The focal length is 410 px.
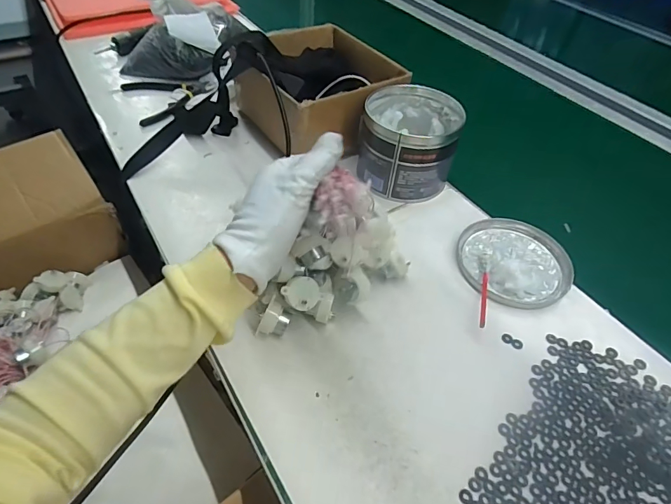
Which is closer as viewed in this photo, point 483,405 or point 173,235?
point 483,405

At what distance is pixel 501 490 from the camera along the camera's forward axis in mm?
328

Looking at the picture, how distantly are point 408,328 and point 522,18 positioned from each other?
8.474 feet

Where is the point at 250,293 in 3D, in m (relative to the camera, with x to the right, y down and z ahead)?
(-0.068, 0.033, 0.329)

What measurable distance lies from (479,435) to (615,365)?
0.166m

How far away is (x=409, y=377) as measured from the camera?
388 millimetres

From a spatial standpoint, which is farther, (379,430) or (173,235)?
(173,235)

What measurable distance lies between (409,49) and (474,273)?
0.770 meters

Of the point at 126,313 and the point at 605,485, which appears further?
the point at 605,485

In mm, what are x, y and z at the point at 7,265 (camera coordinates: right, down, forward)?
(-436, 18, 548)

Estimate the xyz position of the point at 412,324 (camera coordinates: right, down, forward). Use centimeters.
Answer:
(8.0, 7.5, 42.6)

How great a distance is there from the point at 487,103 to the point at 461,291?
0.601 m

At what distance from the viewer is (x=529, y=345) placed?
416 millimetres

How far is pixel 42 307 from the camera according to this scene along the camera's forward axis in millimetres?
541

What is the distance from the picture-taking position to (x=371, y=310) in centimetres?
43.3

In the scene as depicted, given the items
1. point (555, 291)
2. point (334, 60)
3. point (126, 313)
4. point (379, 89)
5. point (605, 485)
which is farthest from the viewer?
point (334, 60)

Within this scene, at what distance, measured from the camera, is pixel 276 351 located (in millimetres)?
399

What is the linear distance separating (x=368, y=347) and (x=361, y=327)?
0.077 ft

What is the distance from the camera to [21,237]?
54.6 centimetres

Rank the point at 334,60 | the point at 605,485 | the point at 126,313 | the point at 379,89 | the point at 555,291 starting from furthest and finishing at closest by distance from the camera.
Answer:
1. the point at 334,60
2. the point at 379,89
3. the point at 555,291
4. the point at 605,485
5. the point at 126,313

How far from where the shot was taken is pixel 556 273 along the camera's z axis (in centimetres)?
47.8

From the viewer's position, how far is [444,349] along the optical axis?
0.409 metres

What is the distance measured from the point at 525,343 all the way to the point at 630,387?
9.7 centimetres
